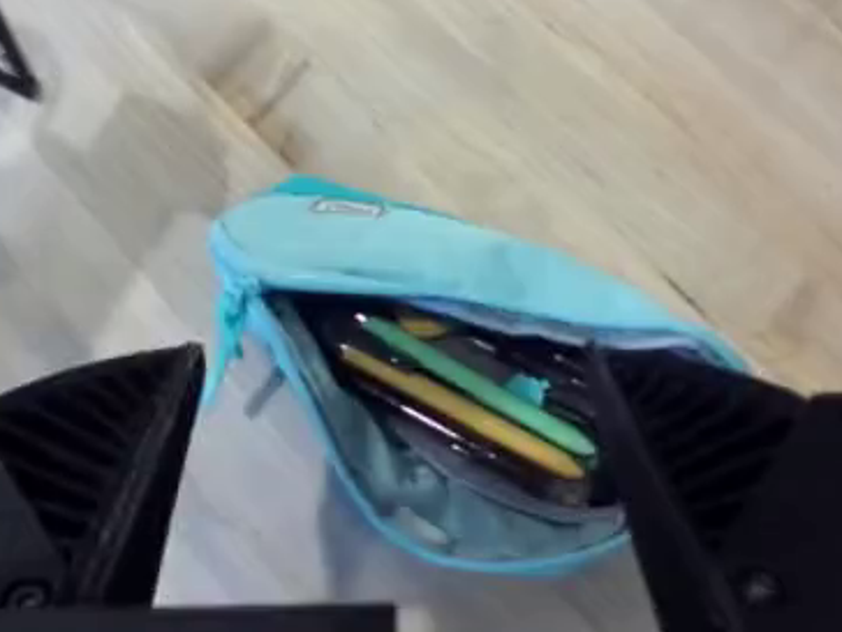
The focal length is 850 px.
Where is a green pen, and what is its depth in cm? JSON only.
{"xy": [415, 350], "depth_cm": 37.1}
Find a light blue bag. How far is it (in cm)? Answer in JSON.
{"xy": [318, 237], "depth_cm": 34.8}
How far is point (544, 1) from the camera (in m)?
0.426
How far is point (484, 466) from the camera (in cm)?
36.1
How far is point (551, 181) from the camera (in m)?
0.408
